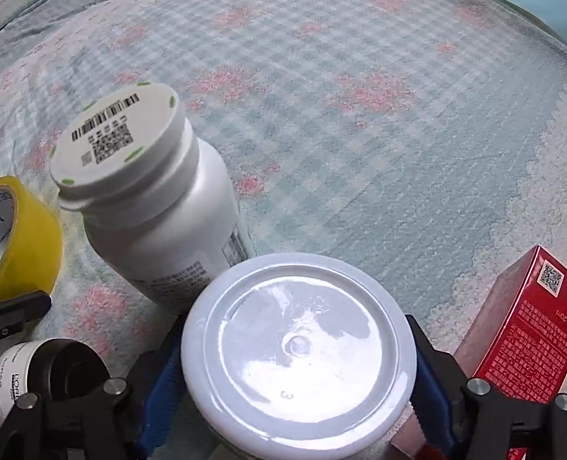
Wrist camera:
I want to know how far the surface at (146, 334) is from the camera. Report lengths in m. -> 0.147m
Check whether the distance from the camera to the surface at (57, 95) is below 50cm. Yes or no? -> Yes
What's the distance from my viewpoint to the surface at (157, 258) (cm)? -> 8.4cm
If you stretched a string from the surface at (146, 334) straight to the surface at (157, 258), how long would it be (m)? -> 0.085m
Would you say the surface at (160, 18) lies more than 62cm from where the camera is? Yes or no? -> No
